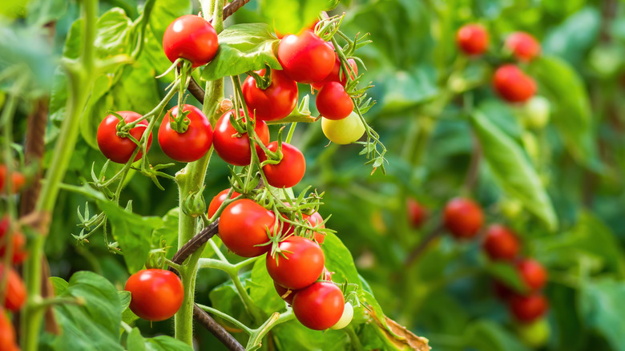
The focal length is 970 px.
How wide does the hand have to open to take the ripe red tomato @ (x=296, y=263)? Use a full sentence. Measured across, the ripe red tomato @ (x=296, y=263) comes to 32 millimeters.
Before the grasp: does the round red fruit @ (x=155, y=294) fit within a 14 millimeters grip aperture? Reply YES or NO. NO
